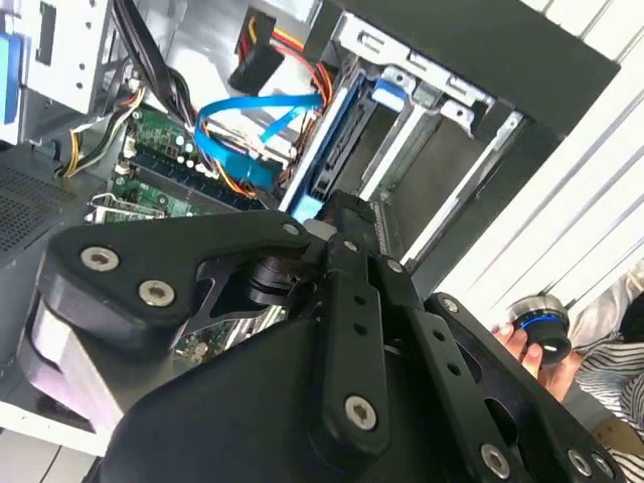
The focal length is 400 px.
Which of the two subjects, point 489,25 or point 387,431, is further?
point 489,25

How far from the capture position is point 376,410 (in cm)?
6.5

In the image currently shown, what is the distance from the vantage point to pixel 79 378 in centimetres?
6.7

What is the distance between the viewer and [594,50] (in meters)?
0.171

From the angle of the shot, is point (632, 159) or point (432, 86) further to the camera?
point (632, 159)

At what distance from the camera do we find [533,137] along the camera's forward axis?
19.0 centimetres

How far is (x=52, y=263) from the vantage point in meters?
0.065

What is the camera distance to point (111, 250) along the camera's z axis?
74 mm

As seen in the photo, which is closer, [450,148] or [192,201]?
[450,148]

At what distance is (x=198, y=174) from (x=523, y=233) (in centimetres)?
33.5

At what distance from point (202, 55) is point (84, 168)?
16.7 centimetres

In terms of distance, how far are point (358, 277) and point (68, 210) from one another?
335 millimetres

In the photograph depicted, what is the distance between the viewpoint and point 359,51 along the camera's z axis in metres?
0.181

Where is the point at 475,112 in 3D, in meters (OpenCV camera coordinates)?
(0.078, -0.064, 0.199)

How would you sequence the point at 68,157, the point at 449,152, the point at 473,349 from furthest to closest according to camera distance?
the point at 68,157
the point at 449,152
the point at 473,349

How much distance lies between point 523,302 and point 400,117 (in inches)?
13.46

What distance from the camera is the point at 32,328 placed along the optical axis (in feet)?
0.237

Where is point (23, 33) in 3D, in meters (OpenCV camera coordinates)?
(-0.142, -0.099, 0.189)

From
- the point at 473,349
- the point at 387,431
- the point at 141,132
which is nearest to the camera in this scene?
the point at 387,431

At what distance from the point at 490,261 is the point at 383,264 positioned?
13.89 inches

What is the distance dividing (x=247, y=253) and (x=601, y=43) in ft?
1.235

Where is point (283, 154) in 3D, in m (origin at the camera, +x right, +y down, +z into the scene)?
(-0.035, -0.081, 0.378)

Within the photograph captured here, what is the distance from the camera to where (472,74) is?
0.177 metres
